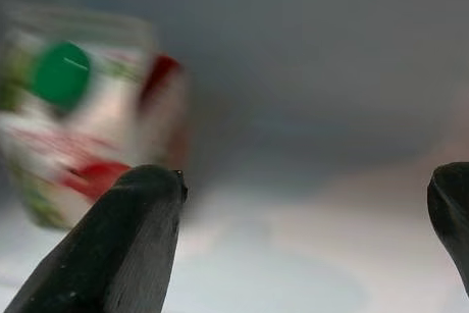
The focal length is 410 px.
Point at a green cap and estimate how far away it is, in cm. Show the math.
Position in the image: (61, 72)
Endpoints: (47, 101), (77, 46)
Span in pixels = sqrt((77 - 47)^2 + (101 - 46)^2) = 63 px
Physical span: about 2.6 cm
Distance from the camera = focal length * physical span / span in pixels = 410 * 2.6 / 63 = 16.9 cm
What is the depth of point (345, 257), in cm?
18.3
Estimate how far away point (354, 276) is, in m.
0.172
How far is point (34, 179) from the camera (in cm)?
18.2
